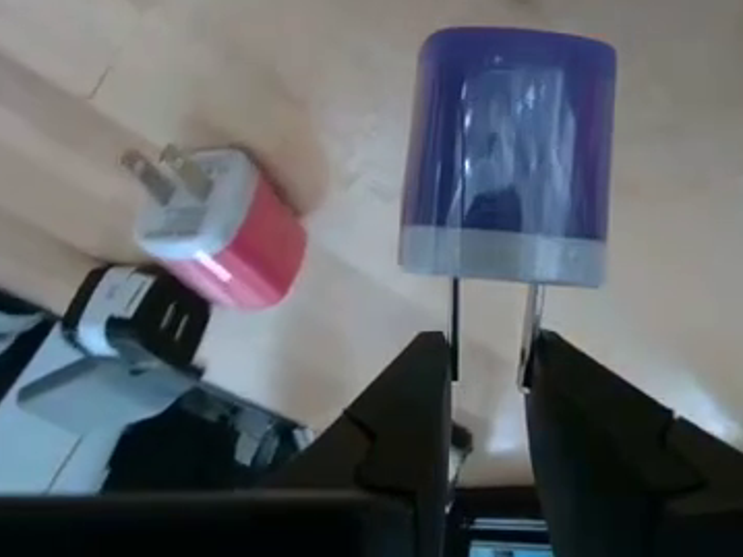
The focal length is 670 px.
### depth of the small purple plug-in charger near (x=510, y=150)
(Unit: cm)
10.4

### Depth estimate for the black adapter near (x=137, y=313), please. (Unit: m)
0.242

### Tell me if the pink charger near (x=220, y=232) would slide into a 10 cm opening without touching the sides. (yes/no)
yes

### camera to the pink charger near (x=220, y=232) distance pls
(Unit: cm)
16.9

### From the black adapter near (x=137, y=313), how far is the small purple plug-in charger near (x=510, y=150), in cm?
18.5

